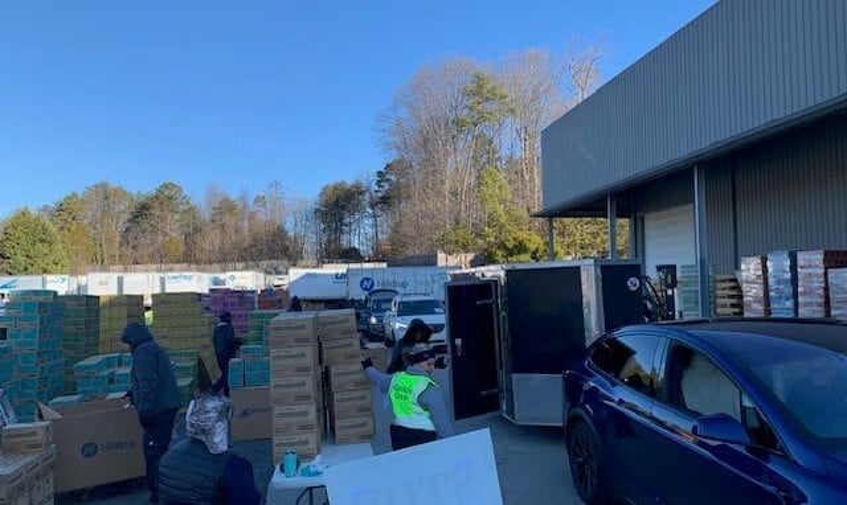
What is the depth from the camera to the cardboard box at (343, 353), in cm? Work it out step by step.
Edges: (321, 354), (361, 350)
Actual size parallel to the image plane: about 36.9 cm
Size in pixels = sqrt((361 - 321)^2 + (354 - 350)^2) = 40 px
Focal length: about 640 px
Depth = focal length * actual size / size in pixels = 640 * 36.9 / 40 = 590.4 cm
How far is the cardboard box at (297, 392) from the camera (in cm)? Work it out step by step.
Edges: (269, 394), (319, 389)
Actual size parallel to the image plane: about 41.3 cm
Size in pixels = sqrt((319 - 269)^2 + (394 - 389)^2) = 50 px
Depth = focal length * actual size / size in pixels = 640 * 41.3 / 50 = 528.6 cm
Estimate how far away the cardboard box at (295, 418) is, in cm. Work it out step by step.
Edges: (272, 422), (318, 417)
Actual size parallel to the image plane: about 37.6 cm
Size in pixels = sqrt((318 - 272)^2 + (422 - 417)^2) = 46 px
Depth = focal length * actual size / size in pixels = 640 * 37.6 / 46 = 523.1 cm
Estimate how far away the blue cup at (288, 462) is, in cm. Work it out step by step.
Edges: (290, 451), (290, 476)
Actual size parallel to the image plane: about 17.6 cm
Size in pixels = 476 - 451 = 25 px
Depth = focal length * actual size / size in pixels = 640 * 17.6 / 25 = 450.6 cm
